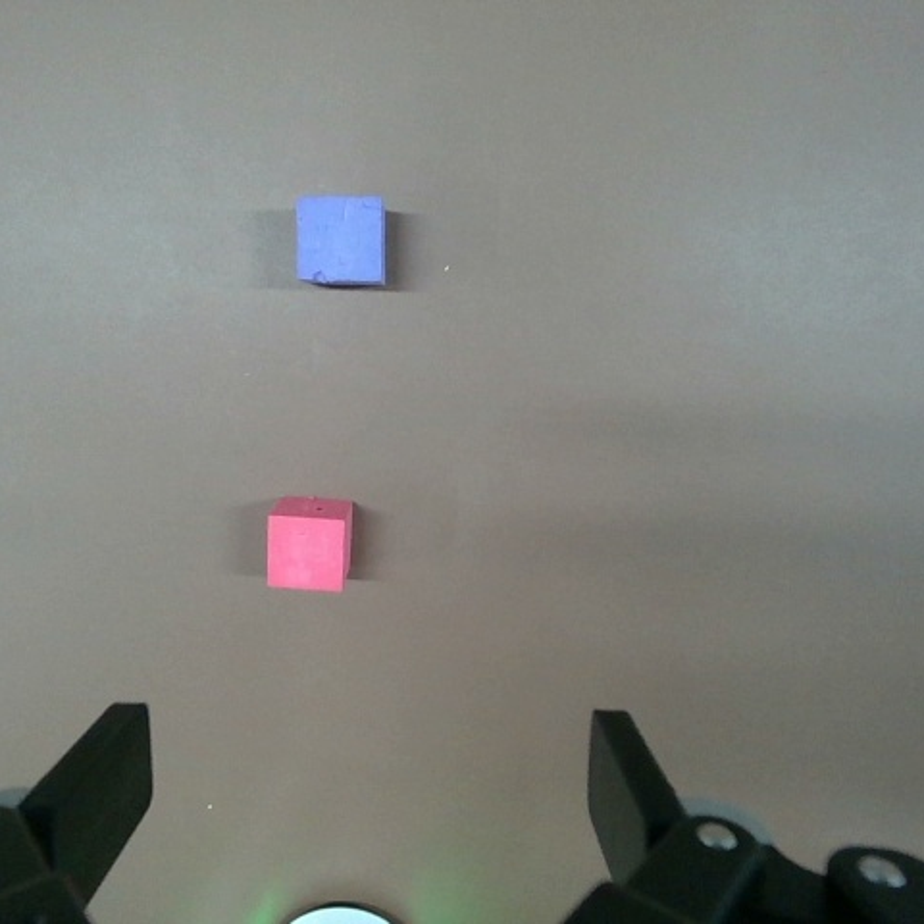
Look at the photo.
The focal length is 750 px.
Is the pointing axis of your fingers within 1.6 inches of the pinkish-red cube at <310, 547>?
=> No.
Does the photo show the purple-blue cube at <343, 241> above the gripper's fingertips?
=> Yes.
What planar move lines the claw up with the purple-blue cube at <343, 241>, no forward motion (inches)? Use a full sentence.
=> Lining the jaws up with the purple-blue cube at <343, 241> requires a translation of 2 inches left and 8 inches up.
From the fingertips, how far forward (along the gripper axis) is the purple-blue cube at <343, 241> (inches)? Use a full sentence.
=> The along-axis distance from the fingertips to the purple-blue cube at <343, 241> works out to 15 inches.
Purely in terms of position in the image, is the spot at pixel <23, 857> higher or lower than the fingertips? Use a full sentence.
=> In the image, the spot at pixel <23, 857> appears lower than the fingertips.
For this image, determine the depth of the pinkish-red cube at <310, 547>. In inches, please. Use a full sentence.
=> The distance from the camera to the pinkish-red cube at <310, 547> is 23 inches.
